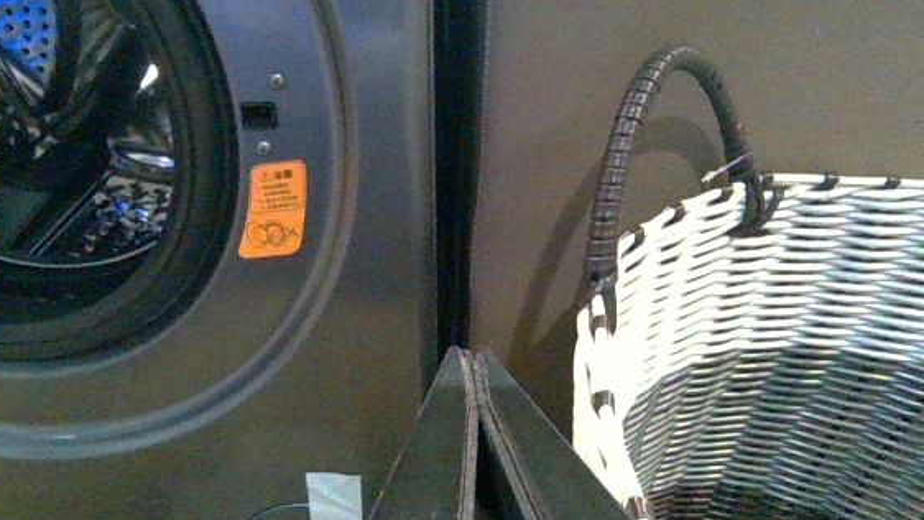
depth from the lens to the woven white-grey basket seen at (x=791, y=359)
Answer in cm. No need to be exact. Its depth is about 39 centimeters.
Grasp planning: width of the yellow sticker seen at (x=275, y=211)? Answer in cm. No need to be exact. About 3 centimeters.
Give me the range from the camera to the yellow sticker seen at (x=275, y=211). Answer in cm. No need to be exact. 36 centimeters from the camera.
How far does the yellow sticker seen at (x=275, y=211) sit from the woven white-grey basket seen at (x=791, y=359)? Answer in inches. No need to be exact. 13 inches
